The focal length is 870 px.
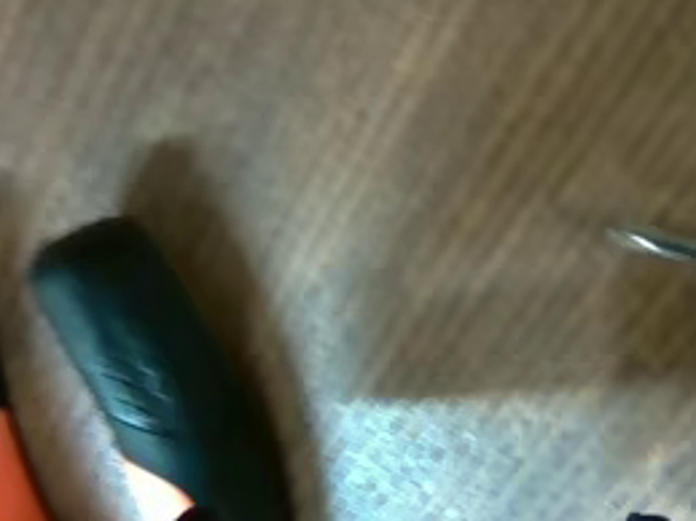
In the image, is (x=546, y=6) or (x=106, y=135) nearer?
(x=546, y=6)

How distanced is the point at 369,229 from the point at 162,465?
0.038m

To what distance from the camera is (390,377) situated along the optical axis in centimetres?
11.2

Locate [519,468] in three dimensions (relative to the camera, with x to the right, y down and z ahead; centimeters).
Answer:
(2.2, 2.6, 11.0)

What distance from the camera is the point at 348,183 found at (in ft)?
0.348

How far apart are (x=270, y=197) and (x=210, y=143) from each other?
1.0 centimetres

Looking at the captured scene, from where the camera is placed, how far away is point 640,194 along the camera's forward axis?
94 mm

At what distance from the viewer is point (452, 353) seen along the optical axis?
0.108m

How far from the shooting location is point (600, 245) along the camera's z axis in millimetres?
98

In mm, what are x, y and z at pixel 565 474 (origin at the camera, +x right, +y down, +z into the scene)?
(27, 27, 108)

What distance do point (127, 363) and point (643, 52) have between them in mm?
69

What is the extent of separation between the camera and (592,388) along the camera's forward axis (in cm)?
10.3

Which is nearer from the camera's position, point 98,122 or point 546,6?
point 546,6

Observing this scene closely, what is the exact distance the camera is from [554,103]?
0.310ft

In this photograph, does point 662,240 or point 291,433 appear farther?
point 291,433

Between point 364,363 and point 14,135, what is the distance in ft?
0.184

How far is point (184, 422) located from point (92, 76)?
4.5 centimetres

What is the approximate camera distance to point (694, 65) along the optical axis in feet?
0.290

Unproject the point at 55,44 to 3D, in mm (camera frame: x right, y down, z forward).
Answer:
(-37, -28, 114)

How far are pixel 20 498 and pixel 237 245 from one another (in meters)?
0.053

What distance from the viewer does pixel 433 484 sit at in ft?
0.378
